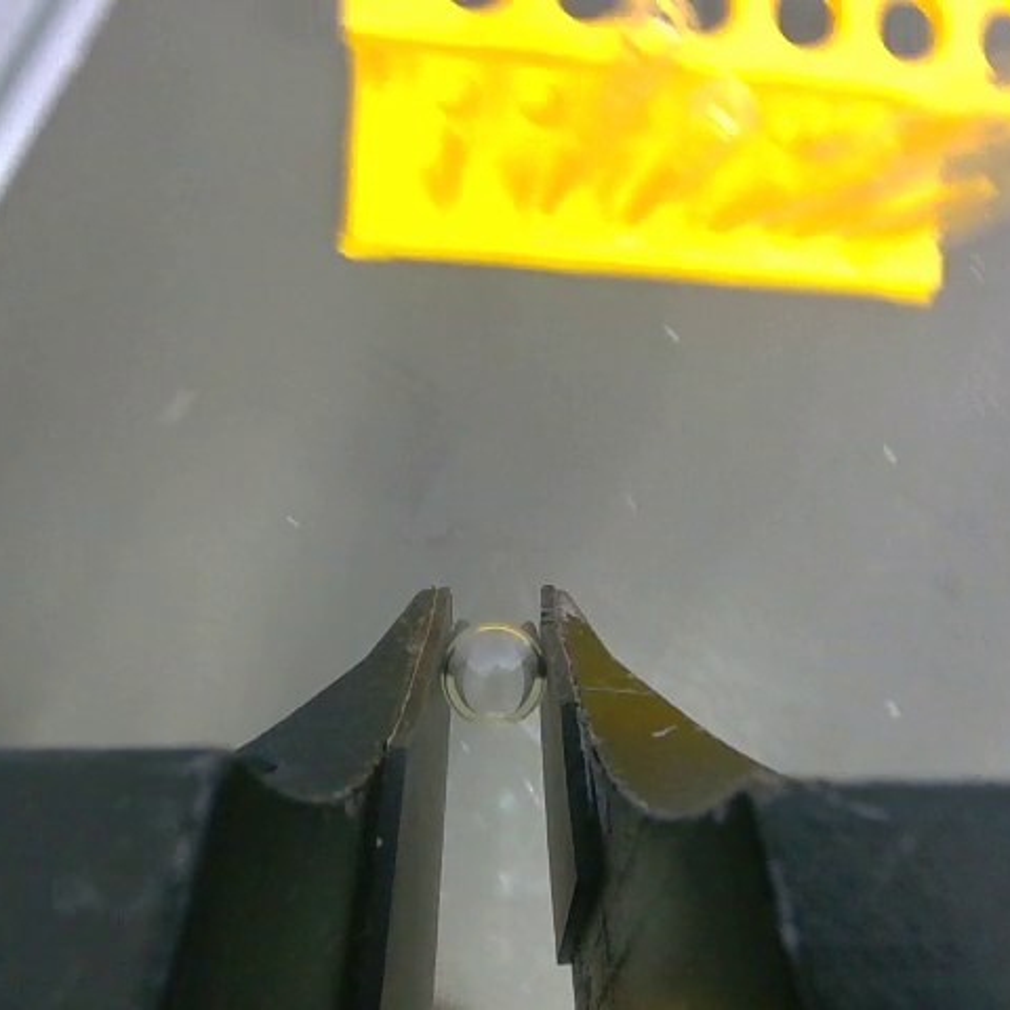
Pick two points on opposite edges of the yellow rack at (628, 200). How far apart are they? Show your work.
Real span: about 21.8 cm
Edge pixels: (348, 152), (987, 152)
Span in the image = 987 - 348 = 639 px
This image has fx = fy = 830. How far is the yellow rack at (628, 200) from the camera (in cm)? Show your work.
Distance = focal length * real span / span in the image = 830 * 21.8 / 639 = 28.3 cm
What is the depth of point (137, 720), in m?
0.310
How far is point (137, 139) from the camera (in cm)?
30.2
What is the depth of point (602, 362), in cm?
32.5
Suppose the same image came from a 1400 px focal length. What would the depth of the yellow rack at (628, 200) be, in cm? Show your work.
Distance = focal length * real span / span in the image = 1400 * 21.8 / 639 = 47.8 cm
